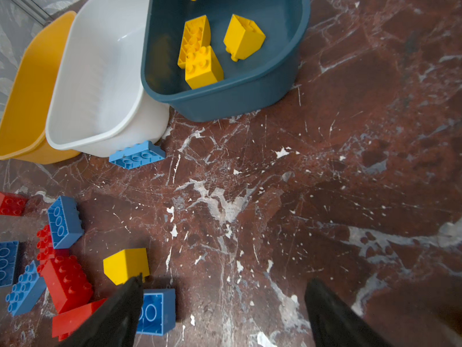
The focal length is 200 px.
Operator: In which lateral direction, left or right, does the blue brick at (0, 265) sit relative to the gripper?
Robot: left
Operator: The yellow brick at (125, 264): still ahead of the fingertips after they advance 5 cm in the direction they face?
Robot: yes
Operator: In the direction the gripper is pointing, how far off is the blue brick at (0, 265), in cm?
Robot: around 15.7 cm
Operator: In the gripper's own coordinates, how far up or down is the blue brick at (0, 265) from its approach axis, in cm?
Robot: down 17.1 cm
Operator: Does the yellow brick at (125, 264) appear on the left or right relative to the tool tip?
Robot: left
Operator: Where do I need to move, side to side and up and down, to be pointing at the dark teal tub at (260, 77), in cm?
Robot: right 3.3 cm, up 8.2 cm
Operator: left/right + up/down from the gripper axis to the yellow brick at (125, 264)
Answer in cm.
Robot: left 9.5 cm, down 7.8 cm
